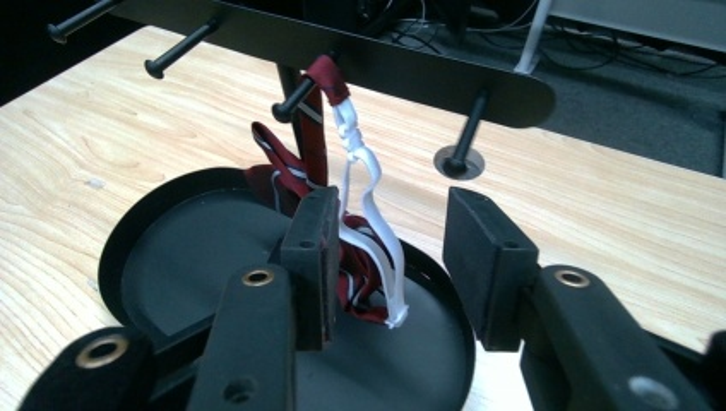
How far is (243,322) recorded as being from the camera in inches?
2.28

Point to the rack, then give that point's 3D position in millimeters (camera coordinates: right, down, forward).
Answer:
(377, 60), at (6, -59, 152)

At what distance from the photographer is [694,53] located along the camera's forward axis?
58.22 inches

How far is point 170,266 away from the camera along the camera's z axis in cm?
30.8

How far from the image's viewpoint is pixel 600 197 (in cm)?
33.1

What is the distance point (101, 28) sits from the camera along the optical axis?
72.5 cm

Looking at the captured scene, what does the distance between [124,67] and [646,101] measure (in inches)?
64.42

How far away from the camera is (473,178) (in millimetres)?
353

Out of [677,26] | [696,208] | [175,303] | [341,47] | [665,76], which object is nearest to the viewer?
[341,47]

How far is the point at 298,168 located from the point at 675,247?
0.305m

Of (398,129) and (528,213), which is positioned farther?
(398,129)

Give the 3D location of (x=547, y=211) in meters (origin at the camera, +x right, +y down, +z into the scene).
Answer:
(0.162, 0.006, 0.325)

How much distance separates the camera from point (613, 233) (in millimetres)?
307

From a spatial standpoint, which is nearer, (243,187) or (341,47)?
(341,47)

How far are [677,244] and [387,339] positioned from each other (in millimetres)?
248

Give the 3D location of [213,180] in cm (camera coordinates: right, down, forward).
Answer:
(-13.9, -2.3, 34.6)

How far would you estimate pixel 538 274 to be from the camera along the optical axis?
71mm

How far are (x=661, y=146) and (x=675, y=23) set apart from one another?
0.384 m
